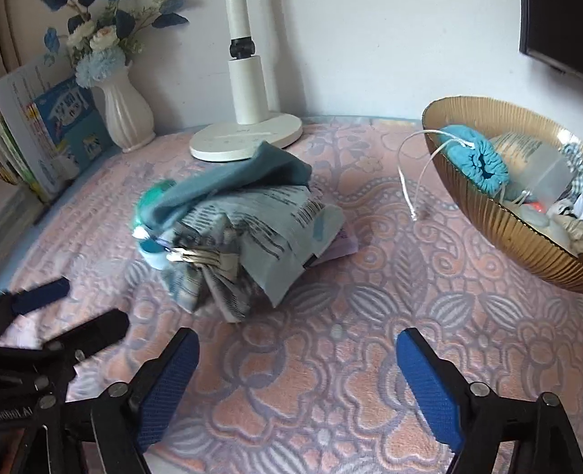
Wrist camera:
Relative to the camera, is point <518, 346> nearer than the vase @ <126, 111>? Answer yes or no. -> Yes
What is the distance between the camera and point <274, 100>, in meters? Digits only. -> 0.42
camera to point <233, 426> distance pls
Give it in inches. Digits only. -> 5
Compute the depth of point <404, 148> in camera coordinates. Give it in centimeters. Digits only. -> 30
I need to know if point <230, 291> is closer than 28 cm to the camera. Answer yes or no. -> Yes
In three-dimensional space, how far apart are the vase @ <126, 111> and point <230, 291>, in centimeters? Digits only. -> 44
